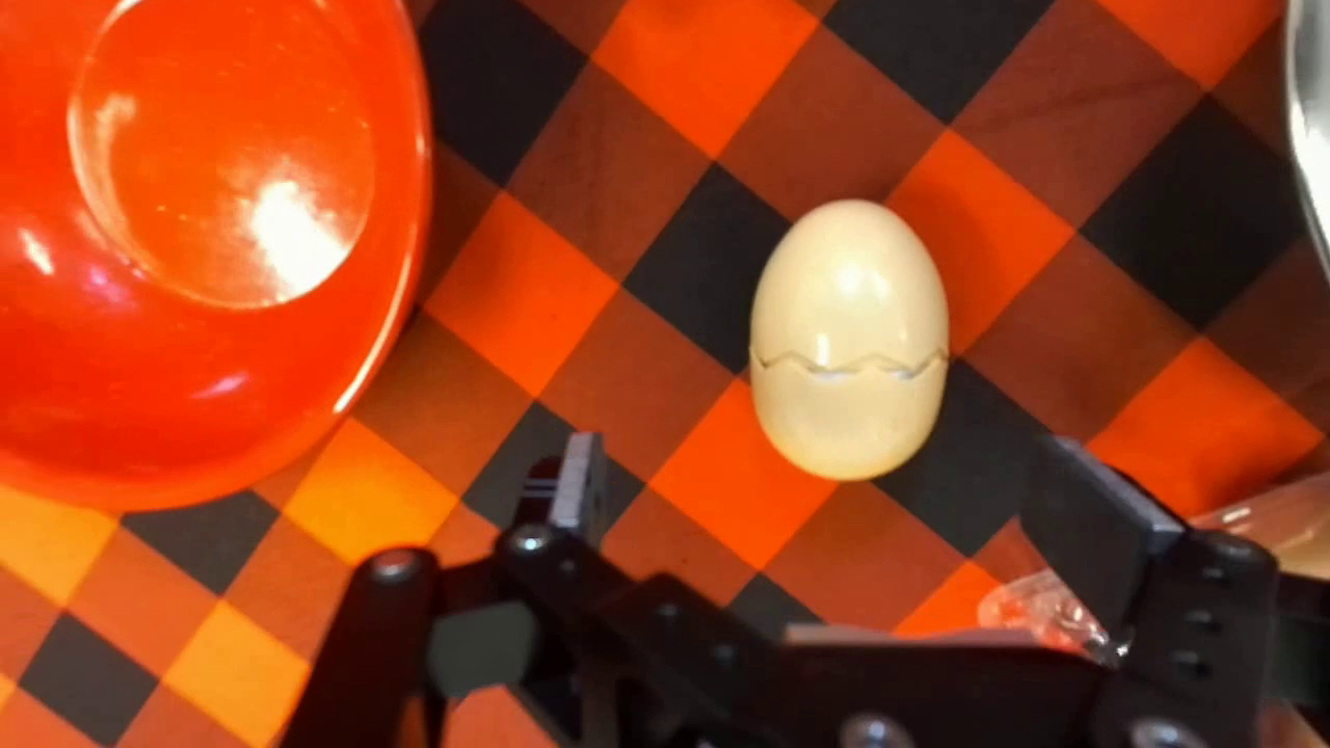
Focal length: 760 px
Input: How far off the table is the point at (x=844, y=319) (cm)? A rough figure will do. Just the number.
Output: 4
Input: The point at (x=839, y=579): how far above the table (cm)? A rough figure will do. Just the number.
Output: 0
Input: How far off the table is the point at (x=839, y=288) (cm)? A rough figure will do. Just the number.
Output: 3
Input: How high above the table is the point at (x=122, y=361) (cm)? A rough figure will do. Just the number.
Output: 2
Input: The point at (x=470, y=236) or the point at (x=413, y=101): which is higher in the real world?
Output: point at (x=413, y=101)
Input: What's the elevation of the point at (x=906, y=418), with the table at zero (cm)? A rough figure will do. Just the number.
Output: 4
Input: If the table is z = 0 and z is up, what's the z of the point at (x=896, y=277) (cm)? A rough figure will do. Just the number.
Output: 3
